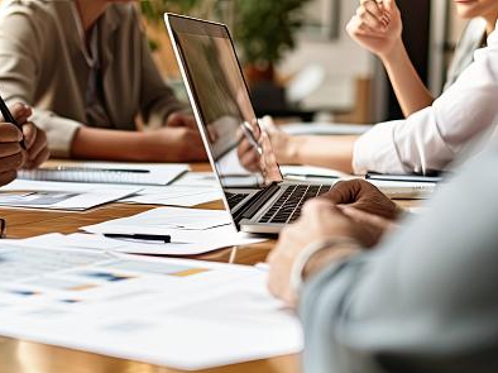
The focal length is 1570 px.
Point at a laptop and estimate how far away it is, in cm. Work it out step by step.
Pixel: (231, 128)
Edges: (183, 17), (277, 232)
Size in pixels = sqrt((277 - 183)^2 + (232 - 17)^2) = 235 px
Real size: about 24.9 cm
Depth = focal length * real size / size in pixels = 1570 * 24.9 / 235 = 166.4 cm
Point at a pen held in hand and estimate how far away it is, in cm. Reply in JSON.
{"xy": [1, 105], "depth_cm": 198.0}
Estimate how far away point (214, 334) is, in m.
1.20
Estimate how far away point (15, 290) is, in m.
1.30
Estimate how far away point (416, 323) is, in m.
0.98
